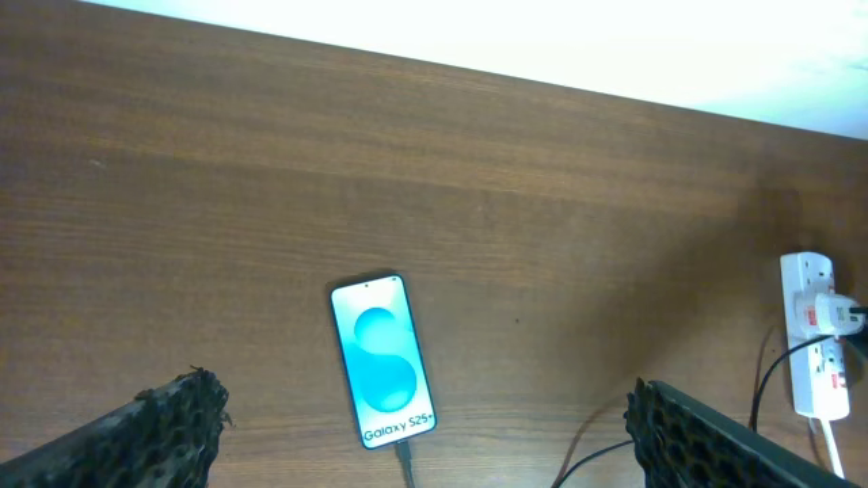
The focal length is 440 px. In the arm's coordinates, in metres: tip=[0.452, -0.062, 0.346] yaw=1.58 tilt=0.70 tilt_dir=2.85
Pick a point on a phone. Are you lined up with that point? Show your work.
Phone: pixel (389, 392)
Where the gripper would land, going straight down: (346, 352)
Offset right in the image ≈ 0.044 m
Offset up in the image ≈ -0.037 m
Image right, in the arm's axes = (cos(yaw), sin(yaw)) = (cos(1.58), sin(1.58)) = (-0.009, 1.000)
Image up, in the arm's axes = (-sin(yaw), cos(yaw)) = (-1.000, -0.009)
Move = offset right * image right + offset up * image up = 0.044 * (-0.009, 1.000) + (-0.037) * (-1.000, -0.009) = (0.037, 0.044) m
Goal = tip + move = (0.452, -0.062) + (0.037, 0.044) = (0.489, -0.018) m
Length of the move = sqrt(0.037^2 + 0.044^2) = 0.057 m
Lined up (within 0.02 m)? 0.057 >= 0.02, so no
